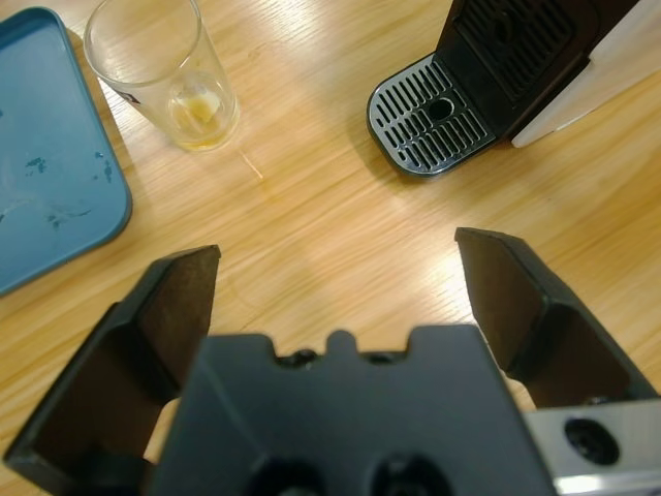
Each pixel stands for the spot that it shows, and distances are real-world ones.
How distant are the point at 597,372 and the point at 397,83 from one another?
0.757 ft

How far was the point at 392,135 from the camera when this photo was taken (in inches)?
8.94

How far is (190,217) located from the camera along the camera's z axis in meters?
0.245

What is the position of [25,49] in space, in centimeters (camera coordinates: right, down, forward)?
(-28.3, -19.8, 25.9)

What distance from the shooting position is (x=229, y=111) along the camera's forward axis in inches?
9.09

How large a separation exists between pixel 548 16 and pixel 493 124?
0.080 m

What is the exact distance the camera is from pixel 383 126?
0.228 m

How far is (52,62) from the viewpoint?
0.844 ft

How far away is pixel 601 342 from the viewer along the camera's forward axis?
0.210 ft

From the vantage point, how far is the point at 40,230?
242 millimetres

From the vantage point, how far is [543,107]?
0.634ft

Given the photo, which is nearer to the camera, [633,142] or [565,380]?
[565,380]

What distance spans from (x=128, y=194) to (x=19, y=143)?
118 mm

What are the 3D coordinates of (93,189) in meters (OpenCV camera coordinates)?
(-0.196, -0.063, 0.245)

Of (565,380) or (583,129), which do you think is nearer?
(565,380)

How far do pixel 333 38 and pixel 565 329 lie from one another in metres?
0.287

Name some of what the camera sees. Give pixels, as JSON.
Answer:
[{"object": "upright glass", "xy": [164, 71]}]
